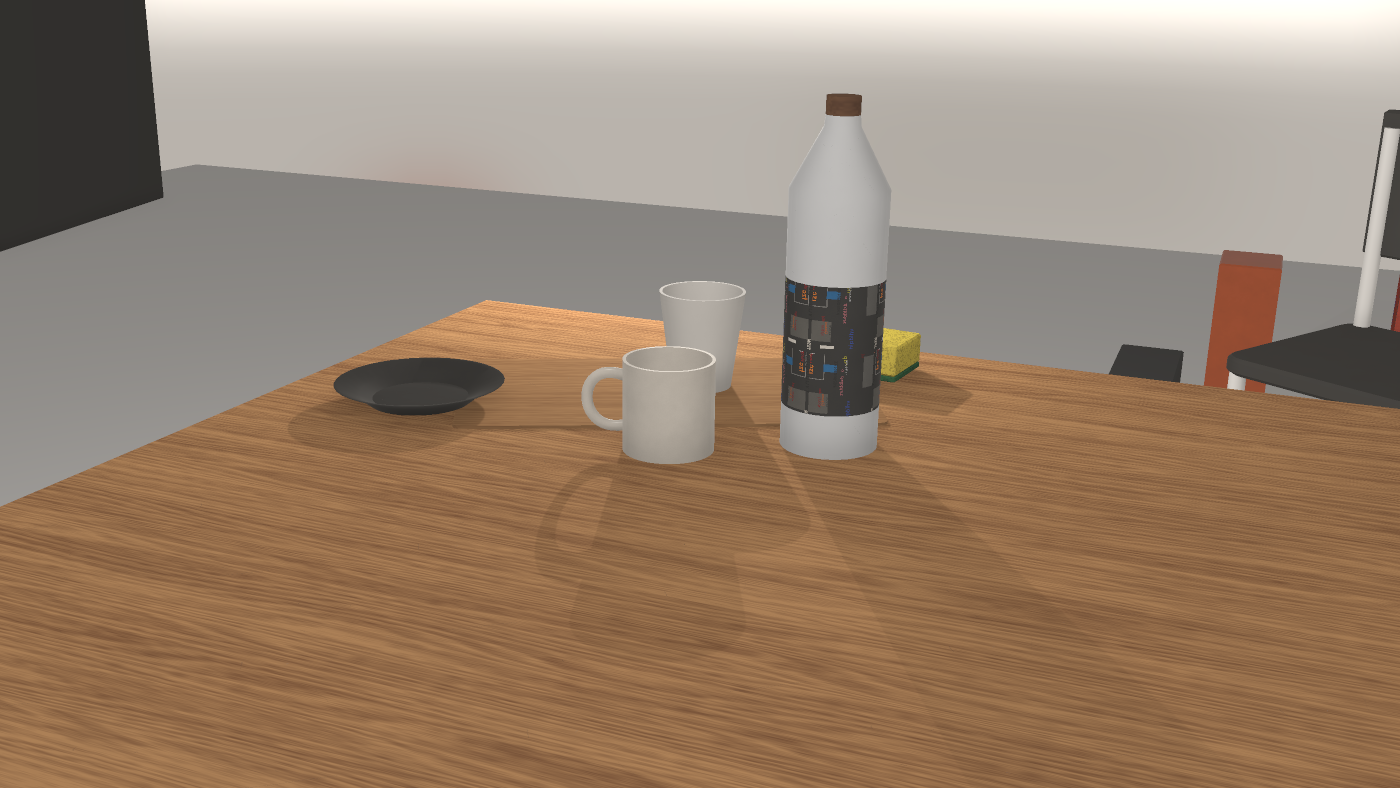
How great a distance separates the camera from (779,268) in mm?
5145

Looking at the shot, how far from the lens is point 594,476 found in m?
1.212

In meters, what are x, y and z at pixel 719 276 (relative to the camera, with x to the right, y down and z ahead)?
(0.068, -0.410, 5.006)

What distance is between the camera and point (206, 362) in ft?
12.779

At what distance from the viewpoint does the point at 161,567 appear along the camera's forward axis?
3.358 ft

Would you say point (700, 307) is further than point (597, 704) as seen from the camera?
Yes

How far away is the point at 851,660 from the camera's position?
908mm

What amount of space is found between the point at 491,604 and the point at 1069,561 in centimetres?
42.4

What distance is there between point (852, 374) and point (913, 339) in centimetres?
28.4

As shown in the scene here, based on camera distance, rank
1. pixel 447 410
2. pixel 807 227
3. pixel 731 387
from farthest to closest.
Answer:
1. pixel 731 387
2. pixel 447 410
3. pixel 807 227

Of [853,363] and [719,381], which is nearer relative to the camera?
[853,363]

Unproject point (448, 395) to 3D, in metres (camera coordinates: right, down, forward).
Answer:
(-0.245, 0.001, 1.396)

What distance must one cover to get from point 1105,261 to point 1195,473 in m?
4.291

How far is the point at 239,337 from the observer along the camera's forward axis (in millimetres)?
4142

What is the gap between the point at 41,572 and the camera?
1012mm

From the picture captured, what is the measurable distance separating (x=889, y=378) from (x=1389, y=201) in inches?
60.28

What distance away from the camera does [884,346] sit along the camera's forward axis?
1.472m

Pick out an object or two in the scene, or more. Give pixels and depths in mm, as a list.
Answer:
- cup [705, 321]: 1397 mm
- plate [419, 385]: 1426 mm
